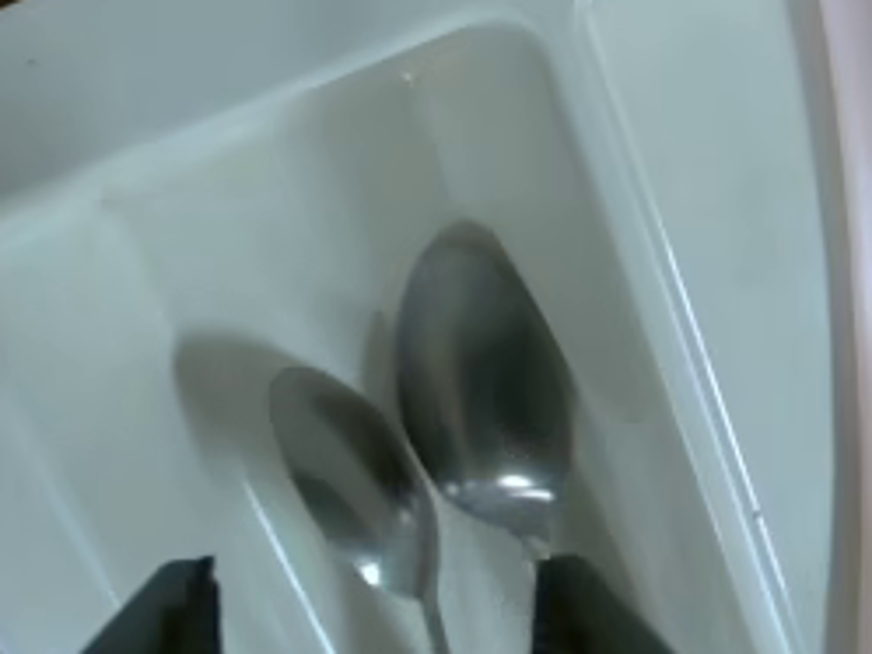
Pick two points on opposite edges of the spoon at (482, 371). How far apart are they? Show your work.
Real size ~ 5.1 cm
Edge pixels: (474, 224), (492, 524)
Size in the image = sqrt((492 - 474)**2 + (524 - 224)**2) = 301 px
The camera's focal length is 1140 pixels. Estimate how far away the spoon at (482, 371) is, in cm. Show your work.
Depth = focal length * real size / size in the image = 1140 * 5.1 / 301 = 19.3 cm
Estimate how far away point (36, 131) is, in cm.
12.7
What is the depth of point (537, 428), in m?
0.185
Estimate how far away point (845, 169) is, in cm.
18.7
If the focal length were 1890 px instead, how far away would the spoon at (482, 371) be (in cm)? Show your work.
Depth = focal length * real size / size in the image = 1890 * 5.1 / 301 = 32.0 cm
